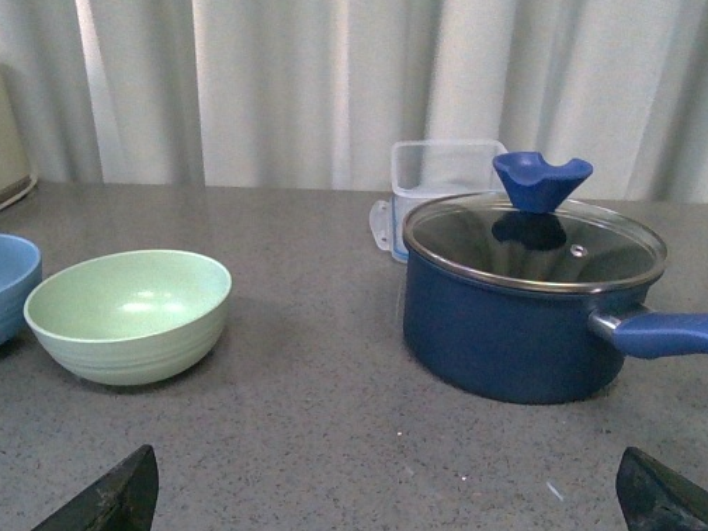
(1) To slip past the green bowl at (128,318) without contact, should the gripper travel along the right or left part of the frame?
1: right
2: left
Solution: 1
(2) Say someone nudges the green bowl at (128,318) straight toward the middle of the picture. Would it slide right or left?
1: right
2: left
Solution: 1
